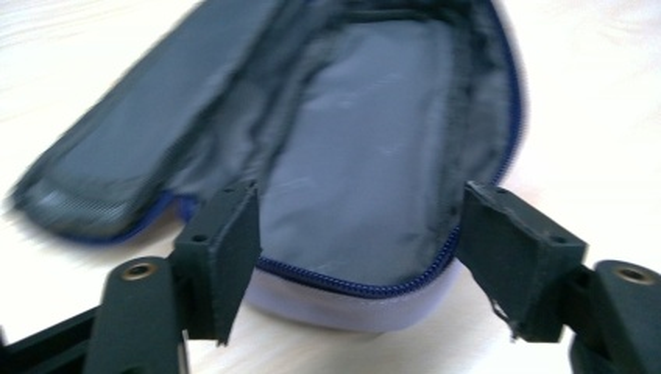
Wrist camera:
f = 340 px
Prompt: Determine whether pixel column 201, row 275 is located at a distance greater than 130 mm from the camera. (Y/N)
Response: N

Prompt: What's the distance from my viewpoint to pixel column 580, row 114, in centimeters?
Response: 20.9 cm

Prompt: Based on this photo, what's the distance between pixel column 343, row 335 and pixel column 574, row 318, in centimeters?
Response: 9.5 cm

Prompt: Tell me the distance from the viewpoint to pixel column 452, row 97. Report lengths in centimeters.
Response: 20.7 cm

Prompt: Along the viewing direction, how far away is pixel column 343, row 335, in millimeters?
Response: 144 mm

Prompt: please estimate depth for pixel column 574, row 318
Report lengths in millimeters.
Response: 68 mm

